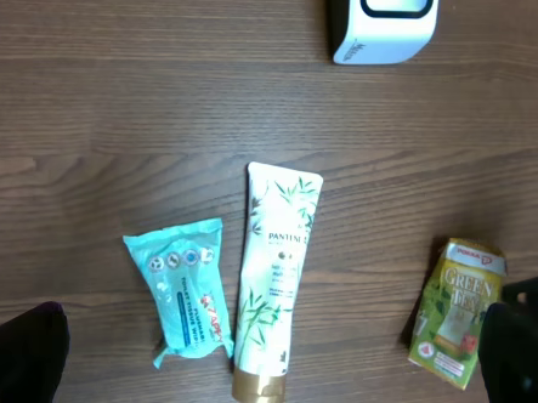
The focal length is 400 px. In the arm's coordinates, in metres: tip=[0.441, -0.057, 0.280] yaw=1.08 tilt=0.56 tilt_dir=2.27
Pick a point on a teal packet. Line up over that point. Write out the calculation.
Teal packet: at (175, 251)
Spot straight below the gripper: (198, 239)
Offset right in the picture ≈ -0.020 m
Offset up in the picture ≈ -0.009 m
Picture right, in the arm's axes = (cos(yaw), sin(yaw)) = (cos(1.08), sin(1.08)) = (0.471, 0.882)
Picture up, in the arm's axes = (-sin(yaw), cos(yaw)) = (-0.882, 0.471)
Move = offset right * picture right + offset up * picture up = -0.020 * (0.471, 0.882) + (-0.009) * (-0.882, 0.471) = (-0.001, -0.022) m
New position = tip + move = (0.441, -0.057) + (-0.001, -0.022) = (0.440, -0.079) m
Distance to move = sqrt((-0.001)^2 + (-0.022)^2) = 0.022 m
Lined up before the move (within 0.02 m)? 0.022 >= 0.02, so no
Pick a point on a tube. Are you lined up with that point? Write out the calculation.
Tube: at (283, 188)
Spot straight below the gripper: (198, 239)
Offset right in the picture ≈ 0.078 m
Offset up in the picture ≈ 0.047 m
Picture right, in the arm's axes = (cos(yaw), sin(yaw)) = (cos(1.08), sin(1.08)) = (0.471, 0.882)
Picture up, in the arm's axes = (-sin(yaw), cos(yaw)) = (-0.882, 0.471)
Move = offset right * picture right + offset up * picture up = 0.078 * (0.471, 0.882) + 0.047 * (-0.882, 0.471) = (-0.005, 0.091) m
New position = tip + move = (0.441, -0.057) + (-0.005, 0.091) = (0.436, 0.034) m
Distance to move = sqrt((-0.005)^2 + 0.091^2) = 0.091 m
Lined up (within 0.02 m)? 0.091 >= 0.02, so no
